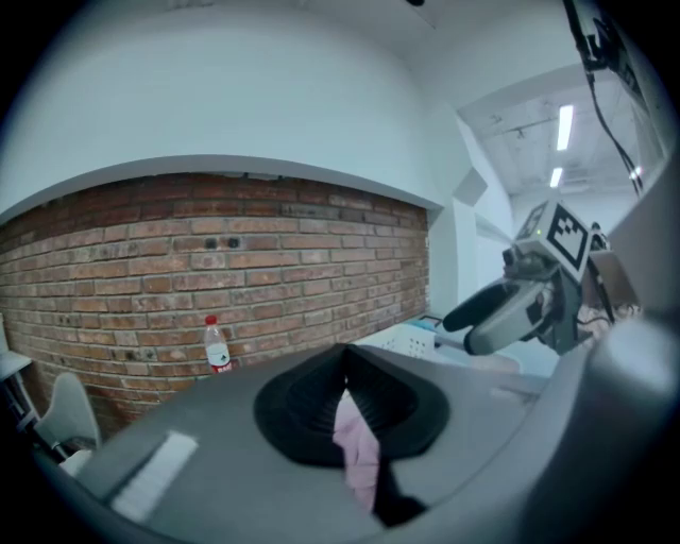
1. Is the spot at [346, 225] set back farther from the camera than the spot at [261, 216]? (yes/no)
yes
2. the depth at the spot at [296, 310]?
0.565 m
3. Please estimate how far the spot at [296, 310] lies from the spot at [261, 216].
0.356 m
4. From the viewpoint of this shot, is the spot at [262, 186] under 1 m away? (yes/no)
yes
